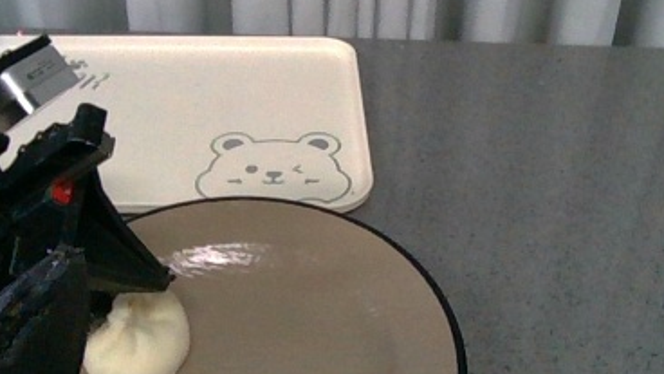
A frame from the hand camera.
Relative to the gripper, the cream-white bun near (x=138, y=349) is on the left.
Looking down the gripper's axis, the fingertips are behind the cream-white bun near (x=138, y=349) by 6 inches.
